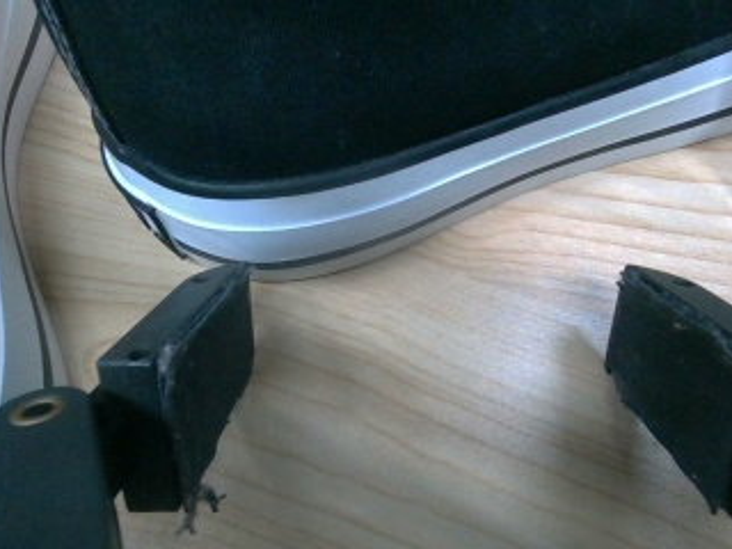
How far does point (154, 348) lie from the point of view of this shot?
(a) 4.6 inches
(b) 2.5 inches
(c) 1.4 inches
(b)

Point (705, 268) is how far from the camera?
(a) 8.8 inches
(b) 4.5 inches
(b)

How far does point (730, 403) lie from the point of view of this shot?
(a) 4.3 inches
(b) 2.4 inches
(b)

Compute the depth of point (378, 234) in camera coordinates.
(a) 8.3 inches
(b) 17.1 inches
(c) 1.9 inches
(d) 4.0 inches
(d)

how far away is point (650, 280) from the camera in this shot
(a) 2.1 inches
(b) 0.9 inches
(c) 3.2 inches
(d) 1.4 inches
(c)

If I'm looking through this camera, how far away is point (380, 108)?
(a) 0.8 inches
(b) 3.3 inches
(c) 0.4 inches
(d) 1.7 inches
(b)

